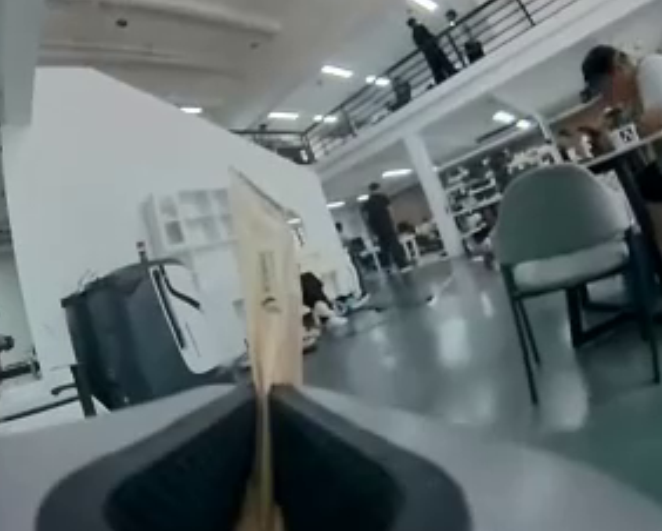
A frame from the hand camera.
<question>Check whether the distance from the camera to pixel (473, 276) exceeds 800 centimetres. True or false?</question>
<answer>false</answer>
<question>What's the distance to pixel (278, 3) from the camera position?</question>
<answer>~637 centimetres</answer>
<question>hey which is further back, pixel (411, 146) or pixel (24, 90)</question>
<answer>pixel (411, 146)</answer>
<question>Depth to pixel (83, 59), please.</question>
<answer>~534 centimetres</answer>
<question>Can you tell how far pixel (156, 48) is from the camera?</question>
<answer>~611 centimetres</answer>
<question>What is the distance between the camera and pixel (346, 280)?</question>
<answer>~506 centimetres</answer>
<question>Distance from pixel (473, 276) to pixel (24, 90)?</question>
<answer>~456 centimetres</answer>
